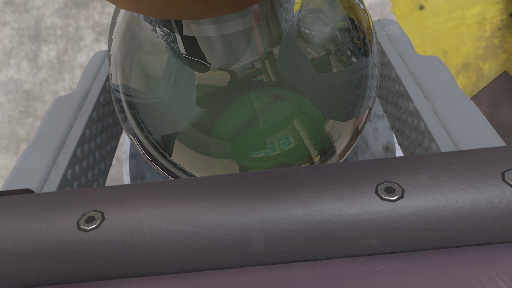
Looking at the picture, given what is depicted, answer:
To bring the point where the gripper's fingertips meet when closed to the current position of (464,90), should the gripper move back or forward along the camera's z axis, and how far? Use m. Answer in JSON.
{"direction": "forward", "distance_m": 0.655}

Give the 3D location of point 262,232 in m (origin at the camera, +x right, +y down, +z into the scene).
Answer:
(0.001, 0.014, 0.068)

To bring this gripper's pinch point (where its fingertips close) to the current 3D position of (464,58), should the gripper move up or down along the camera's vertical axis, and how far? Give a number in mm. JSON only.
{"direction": "up", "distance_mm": 129}

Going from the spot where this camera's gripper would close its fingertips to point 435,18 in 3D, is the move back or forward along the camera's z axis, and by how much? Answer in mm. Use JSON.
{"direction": "forward", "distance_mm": 654}

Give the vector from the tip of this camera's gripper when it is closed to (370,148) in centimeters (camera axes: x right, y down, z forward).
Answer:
(15.0, 3.7, 39.6)

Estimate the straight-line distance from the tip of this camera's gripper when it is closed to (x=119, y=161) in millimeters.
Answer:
729

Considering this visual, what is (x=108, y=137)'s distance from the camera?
0.137 meters

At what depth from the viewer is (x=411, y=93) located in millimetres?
116

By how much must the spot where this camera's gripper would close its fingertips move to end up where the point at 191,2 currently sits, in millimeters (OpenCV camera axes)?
(-3, 16, -115)

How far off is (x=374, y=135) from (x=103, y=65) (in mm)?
432

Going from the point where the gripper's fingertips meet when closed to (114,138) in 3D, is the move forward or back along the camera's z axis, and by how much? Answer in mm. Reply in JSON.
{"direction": "back", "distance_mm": 19}

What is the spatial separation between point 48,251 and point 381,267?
0.051 metres

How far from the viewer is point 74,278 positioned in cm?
6.6

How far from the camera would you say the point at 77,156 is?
4.47 inches

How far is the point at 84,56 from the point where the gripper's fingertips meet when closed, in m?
0.763

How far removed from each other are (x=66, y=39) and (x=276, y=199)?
2.868 ft

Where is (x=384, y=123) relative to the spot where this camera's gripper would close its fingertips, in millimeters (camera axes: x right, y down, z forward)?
(146, 9, 322)

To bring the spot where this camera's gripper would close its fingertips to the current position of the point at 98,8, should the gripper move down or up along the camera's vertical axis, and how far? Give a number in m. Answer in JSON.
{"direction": "up", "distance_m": 0.228}

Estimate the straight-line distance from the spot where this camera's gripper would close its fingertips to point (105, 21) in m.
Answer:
0.760

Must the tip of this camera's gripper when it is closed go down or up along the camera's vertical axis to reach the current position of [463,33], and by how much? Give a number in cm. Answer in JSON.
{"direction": "up", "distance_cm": 17.5}
